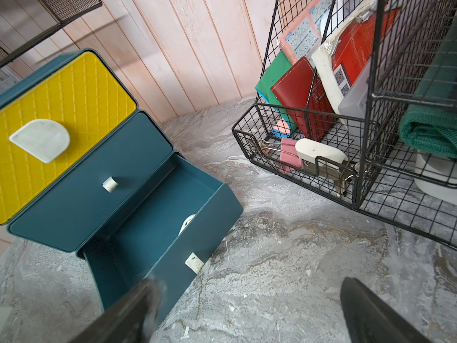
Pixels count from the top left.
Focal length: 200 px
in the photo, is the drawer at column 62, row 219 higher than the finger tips yes
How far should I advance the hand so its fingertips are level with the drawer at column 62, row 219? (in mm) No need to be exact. 126
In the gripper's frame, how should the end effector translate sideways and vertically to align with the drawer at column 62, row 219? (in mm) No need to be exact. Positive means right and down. -227, 62
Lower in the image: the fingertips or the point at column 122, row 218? the fingertips
